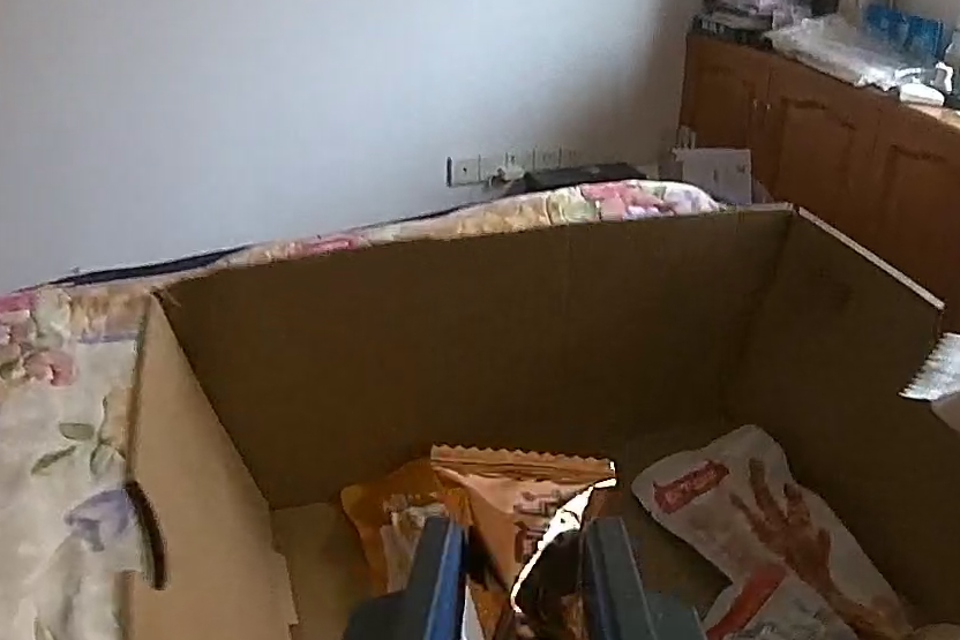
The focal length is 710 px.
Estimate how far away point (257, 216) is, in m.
1.797
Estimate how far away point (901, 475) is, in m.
0.284
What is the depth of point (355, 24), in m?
1.628
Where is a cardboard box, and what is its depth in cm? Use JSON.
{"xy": [285, 382], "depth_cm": 28.1}
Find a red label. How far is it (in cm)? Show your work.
Location: (669, 497)
Endpoints: (655, 503), (729, 469)
Apparent size = √((729 - 655)² + (503 - 469)²) = 81 px
Physical size ≈ 4.0 cm
Depth = focal length · physical size / apparent size = 710 · 4.0 / 81 = 35.1 cm
